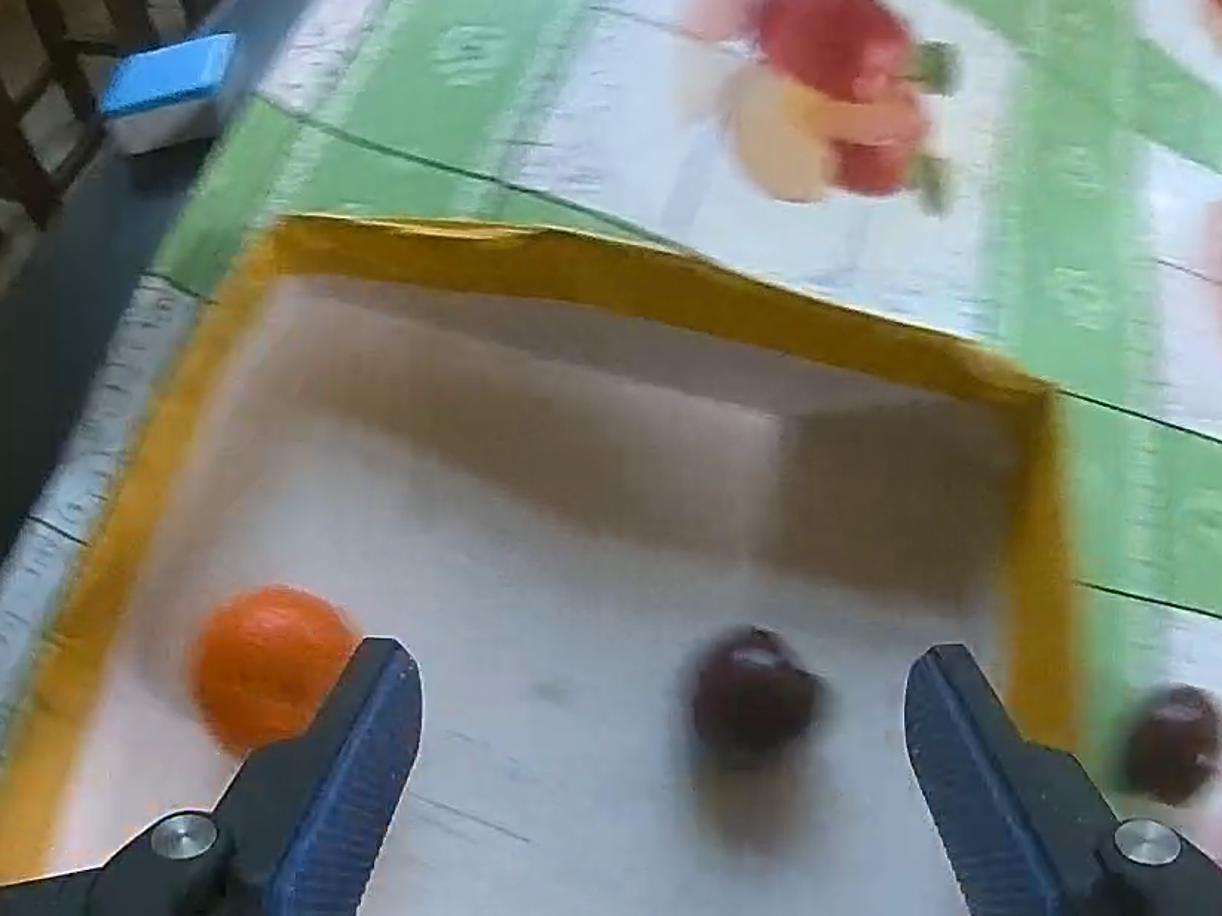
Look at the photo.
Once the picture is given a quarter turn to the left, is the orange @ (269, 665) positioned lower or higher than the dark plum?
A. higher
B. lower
B. lower
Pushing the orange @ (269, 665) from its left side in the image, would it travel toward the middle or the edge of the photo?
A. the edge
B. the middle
B. the middle
